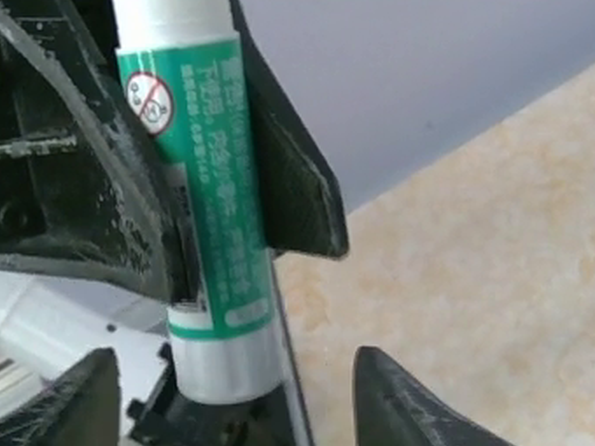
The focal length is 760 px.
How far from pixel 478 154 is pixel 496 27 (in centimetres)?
12.9

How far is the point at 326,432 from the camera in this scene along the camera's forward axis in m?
0.606

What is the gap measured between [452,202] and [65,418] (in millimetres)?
630

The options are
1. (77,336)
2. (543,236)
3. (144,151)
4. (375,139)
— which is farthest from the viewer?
(375,139)

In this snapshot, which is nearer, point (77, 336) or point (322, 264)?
point (77, 336)

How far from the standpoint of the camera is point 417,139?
2.652 ft

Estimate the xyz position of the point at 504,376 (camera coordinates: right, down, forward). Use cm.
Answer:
(15.0, 11.2, 55.2)

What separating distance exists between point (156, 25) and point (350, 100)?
2.200 feet

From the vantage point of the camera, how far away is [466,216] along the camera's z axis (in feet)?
2.239

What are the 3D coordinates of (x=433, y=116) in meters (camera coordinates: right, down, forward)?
(0.139, -0.109, 0.795)

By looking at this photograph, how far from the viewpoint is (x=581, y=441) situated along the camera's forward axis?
0.490 meters

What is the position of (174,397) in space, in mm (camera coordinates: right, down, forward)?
(-84, 119, 508)

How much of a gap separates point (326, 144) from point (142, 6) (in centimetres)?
68.7

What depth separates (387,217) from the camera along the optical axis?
0.740 meters

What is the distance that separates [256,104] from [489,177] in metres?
0.604

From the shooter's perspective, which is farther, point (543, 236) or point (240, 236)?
point (543, 236)

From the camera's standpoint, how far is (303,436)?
0.613 metres

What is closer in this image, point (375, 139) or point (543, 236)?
point (543, 236)

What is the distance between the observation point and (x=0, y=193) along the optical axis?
0.526 ft

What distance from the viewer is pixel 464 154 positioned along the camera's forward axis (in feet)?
2.418

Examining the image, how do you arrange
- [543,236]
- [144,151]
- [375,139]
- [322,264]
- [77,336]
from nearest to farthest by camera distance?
[144,151] < [77,336] < [543,236] < [322,264] < [375,139]

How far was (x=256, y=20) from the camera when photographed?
2.315 ft

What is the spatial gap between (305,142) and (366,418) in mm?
47
